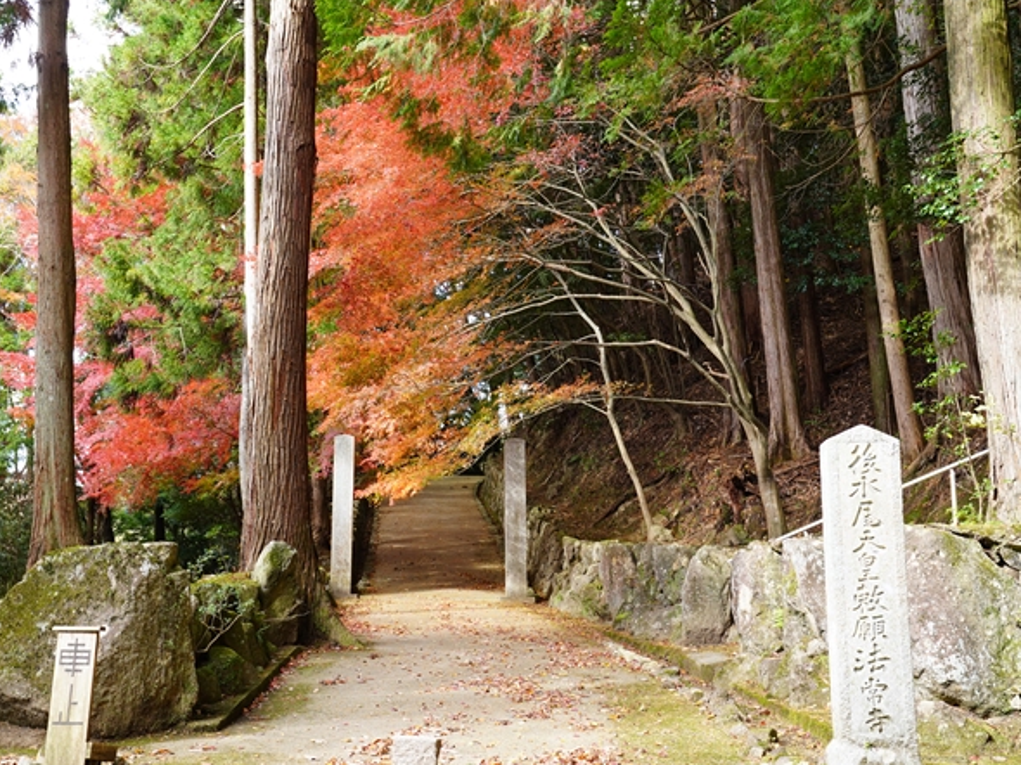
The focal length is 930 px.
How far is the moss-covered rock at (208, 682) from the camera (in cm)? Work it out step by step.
Endpoints: (201, 665), (212, 704)
Physical size ≈ 27.9 cm
Size in pixels = √((212 - 201)² + (704 - 665)²) = 41 px
Depth = focal length × physical size / size in pixels = 930 × 27.9 / 41 = 632.9 cm
